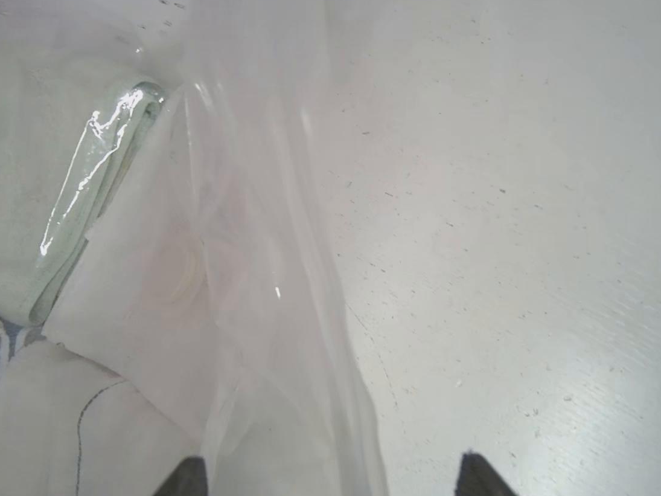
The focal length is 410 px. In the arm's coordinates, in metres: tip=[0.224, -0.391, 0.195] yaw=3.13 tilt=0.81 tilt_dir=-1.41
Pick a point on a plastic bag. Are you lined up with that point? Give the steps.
Plastic bag: pixel (88, 161)
Spot straight below the gripper: (344, 399)
Offset right in the picture ≈ -0.204 m
Offset up in the picture ≈ 0.170 m
Picture right, in the arm's axes = (cos(yaw), sin(yaw)) = (cos(3.13), sin(3.13)) = (-1.000, 0.012)
Picture up, in the arm's axes = (-sin(yaw), cos(yaw)) = (-0.012, -1.000)
Move = offset right × picture right + offset up × picture up = -0.204 × (-1.000, 0.012) + 0.170 × (-0.012, -1.000) = (0.202, -0.172) m
Goal = tip + move = (0.224, -0.391) + (0.202, -0.172) = (0.426, -0.563) m
Length of the move = √(0.202² + (-0.172)²) = 0.265 m
Lined up (within 0.02 m)? 0.265 ≥ 0.02, so no
